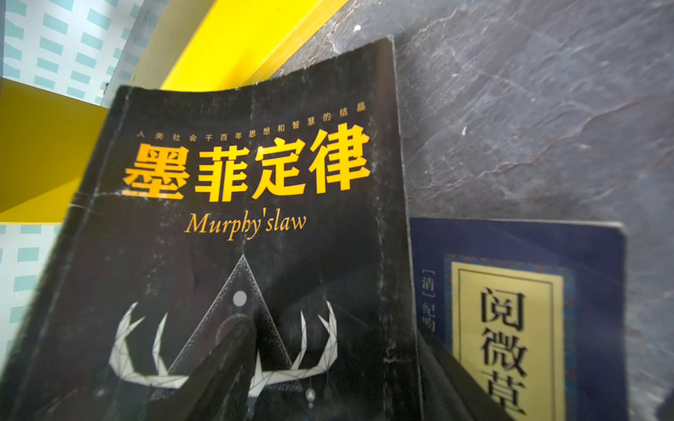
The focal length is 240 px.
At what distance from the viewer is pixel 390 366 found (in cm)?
7.5

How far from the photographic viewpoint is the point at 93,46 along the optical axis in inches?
19.57

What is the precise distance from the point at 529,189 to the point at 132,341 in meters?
0.161

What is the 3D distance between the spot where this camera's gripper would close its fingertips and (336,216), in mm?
45

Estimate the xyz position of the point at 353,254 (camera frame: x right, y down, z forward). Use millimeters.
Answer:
(8, 19, 89)

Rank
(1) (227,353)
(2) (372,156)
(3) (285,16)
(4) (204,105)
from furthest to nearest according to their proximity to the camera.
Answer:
(3) (285,16) > (4) (204,105) > (2) (372,156) > (1) (227,353)

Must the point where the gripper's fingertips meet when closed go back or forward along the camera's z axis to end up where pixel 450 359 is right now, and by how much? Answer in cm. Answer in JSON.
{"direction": "back", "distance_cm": 2.4}

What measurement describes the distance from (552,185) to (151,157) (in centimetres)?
17.3

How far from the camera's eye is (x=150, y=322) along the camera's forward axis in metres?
0.098

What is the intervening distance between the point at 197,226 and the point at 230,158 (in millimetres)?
35

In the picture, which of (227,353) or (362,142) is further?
(362,142)

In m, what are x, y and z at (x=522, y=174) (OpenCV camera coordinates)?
(0.069, -0.009, 0.084)

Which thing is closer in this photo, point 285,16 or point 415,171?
point 415,171

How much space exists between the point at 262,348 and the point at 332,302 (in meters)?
0.031

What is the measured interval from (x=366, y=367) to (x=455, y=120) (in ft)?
0.313

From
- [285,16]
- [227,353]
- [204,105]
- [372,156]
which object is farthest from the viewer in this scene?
[285,16]

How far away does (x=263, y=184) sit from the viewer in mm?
111

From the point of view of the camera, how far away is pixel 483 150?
93mm

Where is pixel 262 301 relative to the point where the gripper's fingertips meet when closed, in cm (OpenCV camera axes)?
(-2.7, -1.3, 0.1)

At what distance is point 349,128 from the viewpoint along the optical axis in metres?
0.100

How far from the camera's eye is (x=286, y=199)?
105 millimetres

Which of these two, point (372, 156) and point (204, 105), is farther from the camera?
point (204, 105)

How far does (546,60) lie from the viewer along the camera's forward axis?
3.29 inches

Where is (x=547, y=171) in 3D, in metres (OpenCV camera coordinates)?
(0.074, -0.010, 0.080)

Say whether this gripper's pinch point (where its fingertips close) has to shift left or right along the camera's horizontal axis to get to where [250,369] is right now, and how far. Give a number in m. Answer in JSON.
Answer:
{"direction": "left", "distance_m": 0.028}

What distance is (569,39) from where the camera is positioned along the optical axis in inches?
3.17

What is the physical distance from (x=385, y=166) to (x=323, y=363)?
0.070 meters
